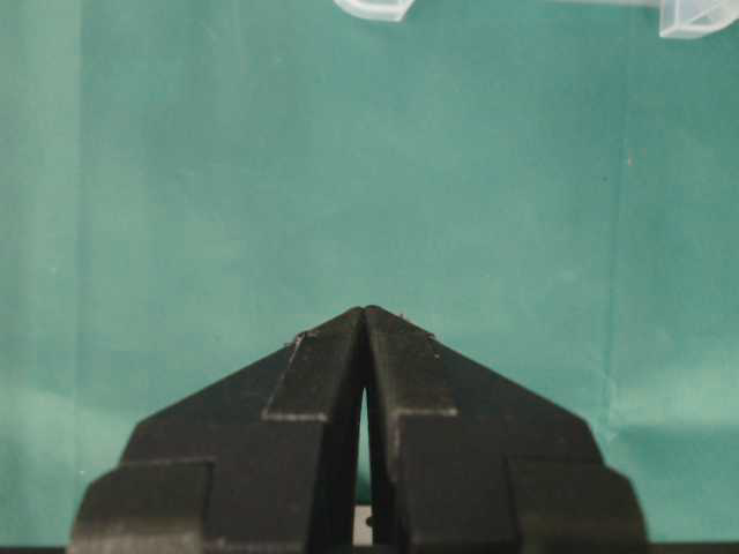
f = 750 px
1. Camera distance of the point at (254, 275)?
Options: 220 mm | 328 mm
328 mm
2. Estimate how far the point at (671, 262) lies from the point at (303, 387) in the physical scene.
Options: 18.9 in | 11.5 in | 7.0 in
11.5 in
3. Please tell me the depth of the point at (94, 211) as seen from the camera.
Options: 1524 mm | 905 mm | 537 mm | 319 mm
319 mm
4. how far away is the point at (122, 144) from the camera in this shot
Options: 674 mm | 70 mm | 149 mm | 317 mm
317 mm
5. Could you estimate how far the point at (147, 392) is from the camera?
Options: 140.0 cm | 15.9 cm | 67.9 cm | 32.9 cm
32.9 cm
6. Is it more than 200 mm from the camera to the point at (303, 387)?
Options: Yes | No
No
